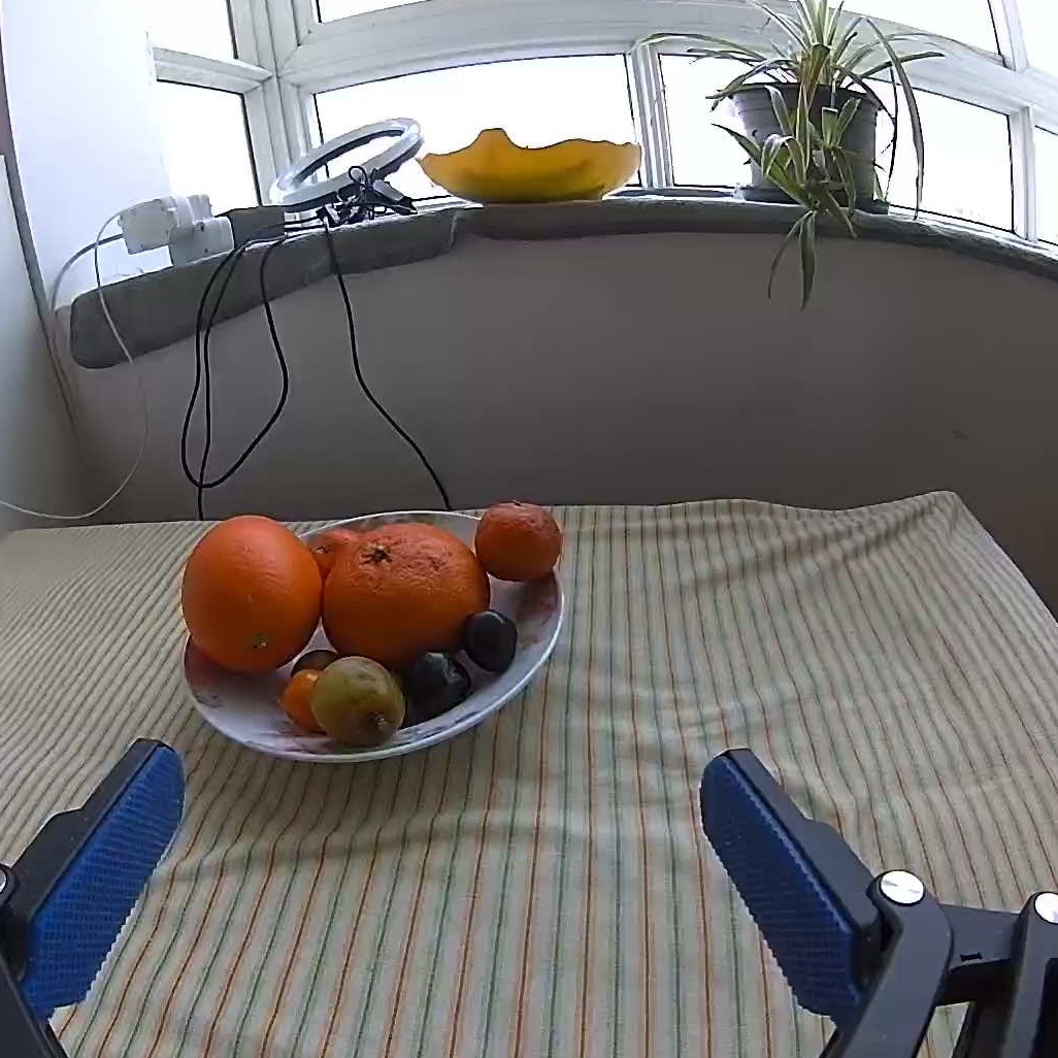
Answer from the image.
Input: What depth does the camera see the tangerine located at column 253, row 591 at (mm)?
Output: 247 mm.
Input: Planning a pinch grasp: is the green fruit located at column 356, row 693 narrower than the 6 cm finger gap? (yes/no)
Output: Yes.
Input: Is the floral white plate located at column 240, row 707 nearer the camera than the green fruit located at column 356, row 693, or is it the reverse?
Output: The green fruit.
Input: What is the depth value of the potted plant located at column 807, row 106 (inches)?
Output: 10.7 in.
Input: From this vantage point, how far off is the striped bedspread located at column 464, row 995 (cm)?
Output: 16.0 cm.
